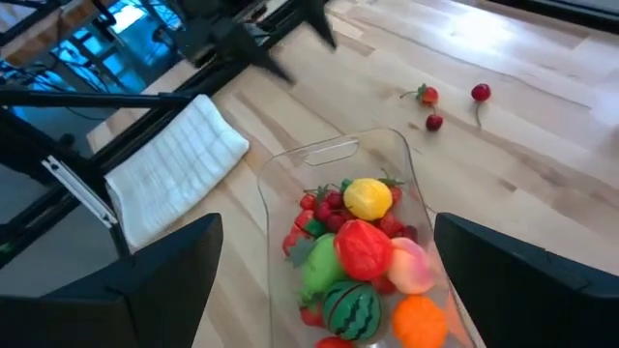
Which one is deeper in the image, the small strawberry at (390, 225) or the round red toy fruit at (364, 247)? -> small strawberry
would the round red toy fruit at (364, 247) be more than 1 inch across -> yes
